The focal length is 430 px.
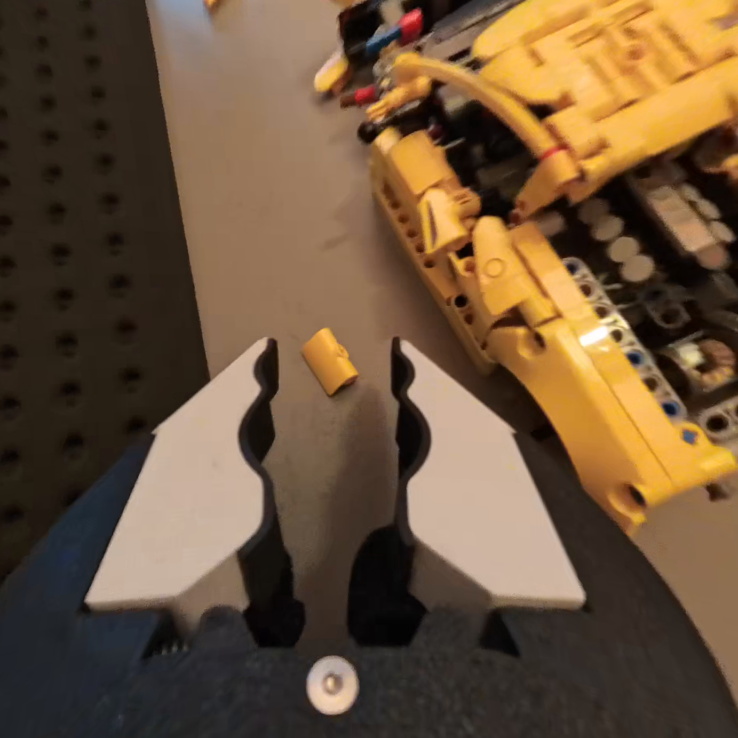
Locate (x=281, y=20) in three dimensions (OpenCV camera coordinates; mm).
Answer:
(-48, -186, 238)

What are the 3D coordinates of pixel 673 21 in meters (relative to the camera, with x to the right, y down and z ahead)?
(0.081, -0.093, 0.127)

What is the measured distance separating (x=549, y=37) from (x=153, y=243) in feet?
0.530

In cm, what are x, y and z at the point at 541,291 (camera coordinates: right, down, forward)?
(5.0, -2.2, 13.2)

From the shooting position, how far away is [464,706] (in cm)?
4.7

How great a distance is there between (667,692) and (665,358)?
0.119 m

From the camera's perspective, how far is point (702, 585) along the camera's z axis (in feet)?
0.477

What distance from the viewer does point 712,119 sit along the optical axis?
4.74 inches

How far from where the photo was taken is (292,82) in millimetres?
225

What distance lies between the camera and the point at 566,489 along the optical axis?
0.082 meters

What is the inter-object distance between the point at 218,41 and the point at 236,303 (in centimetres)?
15.8

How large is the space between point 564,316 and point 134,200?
18.5 centimetres

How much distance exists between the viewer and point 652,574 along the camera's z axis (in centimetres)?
6.7

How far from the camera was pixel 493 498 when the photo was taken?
0.257ft

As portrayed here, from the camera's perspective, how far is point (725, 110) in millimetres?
120

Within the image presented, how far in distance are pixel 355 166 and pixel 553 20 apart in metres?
0.096

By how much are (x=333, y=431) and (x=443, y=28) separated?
157 millimetres

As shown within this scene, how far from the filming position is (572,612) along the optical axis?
0.201ft
